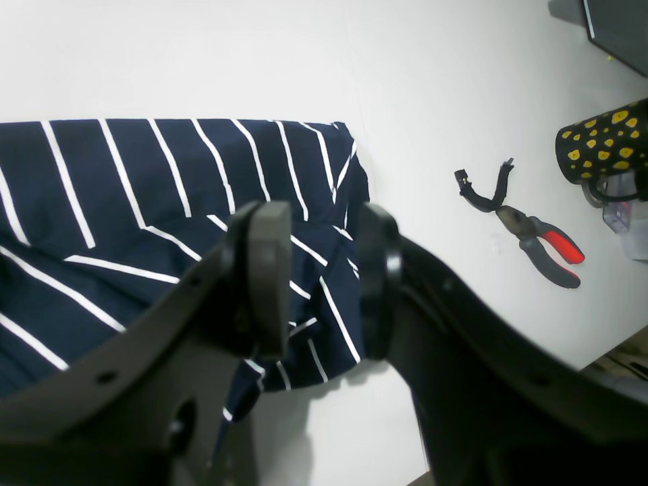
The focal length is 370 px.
Measure the point at 618,195 to the point at 89,203, straight line. Tell me briefly. Answer: approx 61.2 cm
quick check: the point at 579,220 or the point at 358,390 closer to cam? Answer in a sentence. Answer: That would be the point at 358,390.
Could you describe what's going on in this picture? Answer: A dark gripper reaches in from the bottom of the frame over a navy cloth with white stripes, which lies crumpled on a white tabletop. To the right are a pair of pliers with dark handles, one with a red patch, and a black item with yellow spots. Part of a dark grey object shows in the top right corner.
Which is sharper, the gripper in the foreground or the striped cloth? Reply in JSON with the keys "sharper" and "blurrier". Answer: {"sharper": "striped cloth", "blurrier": "gripper"}
please estimate depth for the point at 89,203
Answer in a sentence. Answer: That's 20.0 cm.
Looking at this photo, would you say the point at 252,433 is nearer to the camera than the point at 354,41? Answer: yes
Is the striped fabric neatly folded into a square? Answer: No, it is spread out and crumpled.
